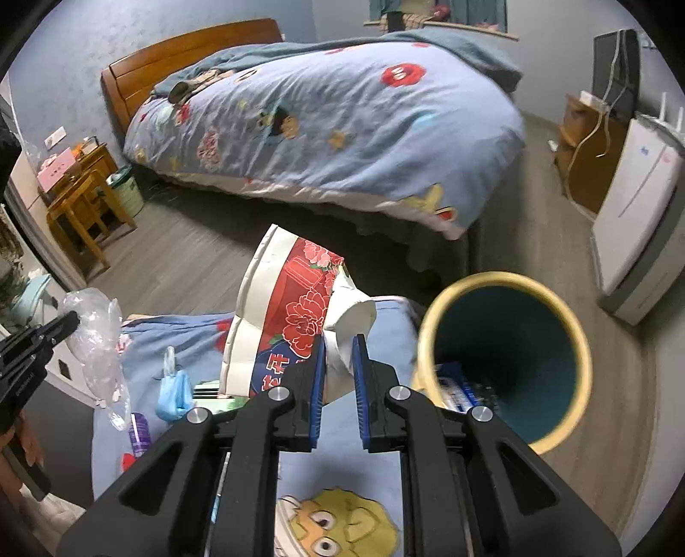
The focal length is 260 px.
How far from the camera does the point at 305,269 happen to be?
0.467 feet

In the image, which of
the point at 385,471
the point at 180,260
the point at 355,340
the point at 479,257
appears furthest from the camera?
the point at 180,260

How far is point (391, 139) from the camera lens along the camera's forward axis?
35.6 centimetres

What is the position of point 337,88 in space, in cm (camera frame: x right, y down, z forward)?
(-0.3, -36.9, 41.0)

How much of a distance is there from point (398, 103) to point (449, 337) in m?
0.387

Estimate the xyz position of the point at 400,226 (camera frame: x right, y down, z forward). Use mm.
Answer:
(126, -111, 522)

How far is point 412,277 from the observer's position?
2.232ft

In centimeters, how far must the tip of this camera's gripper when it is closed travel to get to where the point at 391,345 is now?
20.7

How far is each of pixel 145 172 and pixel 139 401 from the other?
65.39 inches

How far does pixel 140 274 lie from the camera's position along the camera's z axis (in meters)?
0.844

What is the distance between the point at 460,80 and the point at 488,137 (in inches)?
5.47

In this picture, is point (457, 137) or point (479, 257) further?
point (479, 257)

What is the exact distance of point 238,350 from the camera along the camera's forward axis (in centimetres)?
13.1

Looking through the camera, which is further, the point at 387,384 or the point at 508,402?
the point at 508,402

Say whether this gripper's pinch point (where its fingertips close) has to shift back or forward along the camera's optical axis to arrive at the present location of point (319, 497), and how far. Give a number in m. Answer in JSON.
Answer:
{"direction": "forward", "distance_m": 0.085}

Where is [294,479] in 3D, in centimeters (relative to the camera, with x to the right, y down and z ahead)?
(-5.0, 22.2, 23.1)

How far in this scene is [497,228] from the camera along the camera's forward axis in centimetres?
77.9

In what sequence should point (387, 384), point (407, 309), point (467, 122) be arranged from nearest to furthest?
point (387, 384) → point (467, 122) → point (407, 309)

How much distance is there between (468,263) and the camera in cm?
50.2

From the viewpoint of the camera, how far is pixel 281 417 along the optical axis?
0.227 ft

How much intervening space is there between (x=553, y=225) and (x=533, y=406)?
31.95 inches

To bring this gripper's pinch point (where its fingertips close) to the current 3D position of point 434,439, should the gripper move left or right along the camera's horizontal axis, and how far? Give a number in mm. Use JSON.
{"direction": "right", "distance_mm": 24}

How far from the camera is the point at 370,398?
77mm

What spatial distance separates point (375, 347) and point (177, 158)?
1073 millimetres

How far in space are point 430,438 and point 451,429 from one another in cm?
1.3

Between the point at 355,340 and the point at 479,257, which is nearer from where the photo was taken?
the point at 355,340

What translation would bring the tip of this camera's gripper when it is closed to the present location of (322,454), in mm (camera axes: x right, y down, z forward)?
(-19, 157, 118)
